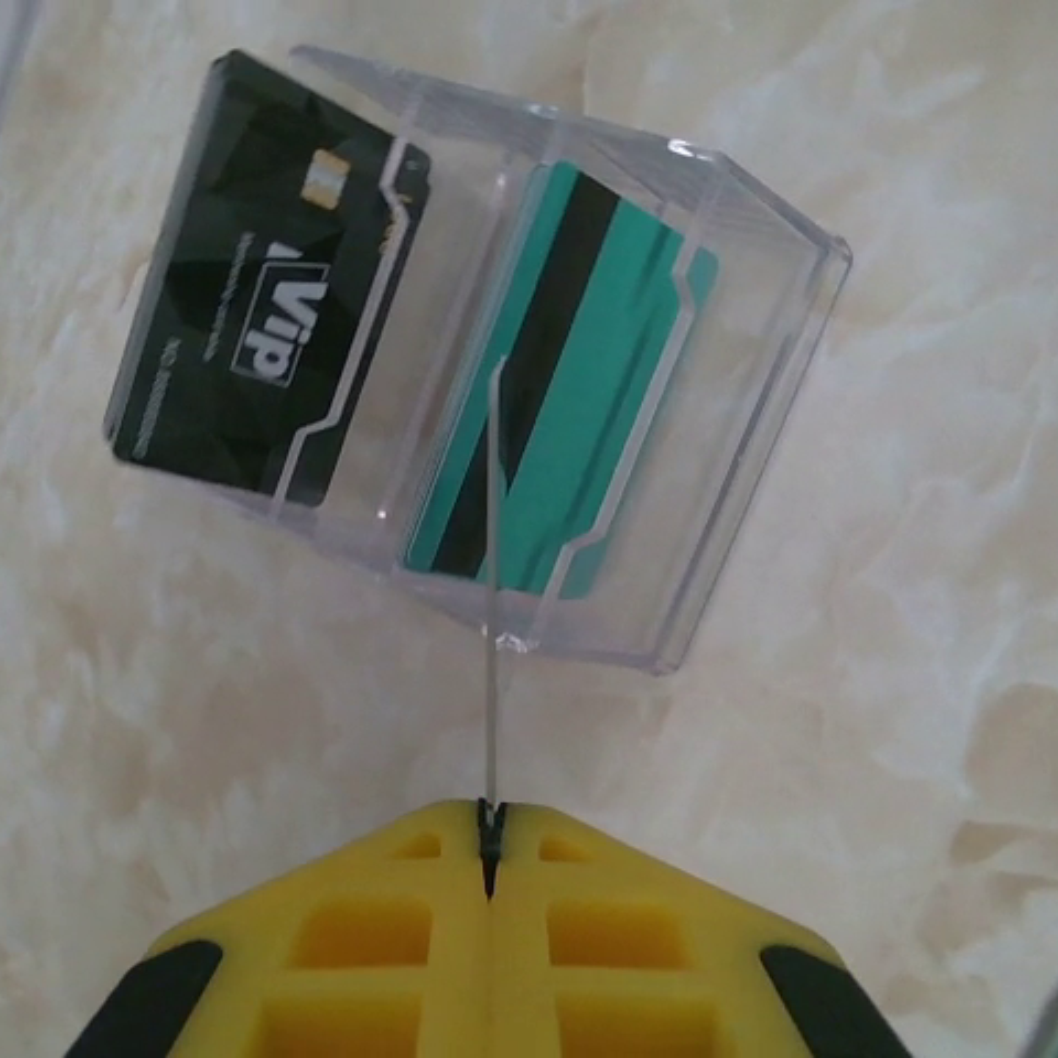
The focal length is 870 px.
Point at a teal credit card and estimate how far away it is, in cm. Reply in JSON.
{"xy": [591, 307], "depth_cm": 17.2}
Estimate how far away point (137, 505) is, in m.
0.30
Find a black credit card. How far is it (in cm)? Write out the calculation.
Position in the image: (283, 230)
Edge pixels: (209, 482), (328, 101)
Size in the image = √((328 - 209)² + (482 - 101)²) = 399 px
Real size ≈ 8.9 cm
Depth = focal length · real size / size in the image = 870 · 8.9 / 399 = 19.4 cm
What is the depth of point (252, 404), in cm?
20.3
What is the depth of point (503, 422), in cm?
17.4
